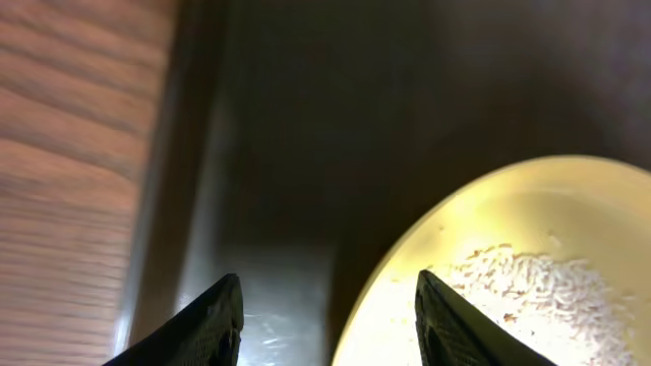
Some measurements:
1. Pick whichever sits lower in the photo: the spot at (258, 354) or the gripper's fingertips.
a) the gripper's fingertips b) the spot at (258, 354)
b
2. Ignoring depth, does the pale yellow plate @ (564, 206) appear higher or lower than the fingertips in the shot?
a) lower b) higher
b
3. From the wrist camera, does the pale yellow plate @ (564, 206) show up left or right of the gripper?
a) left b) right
b
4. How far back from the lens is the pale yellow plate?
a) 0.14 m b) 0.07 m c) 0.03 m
a
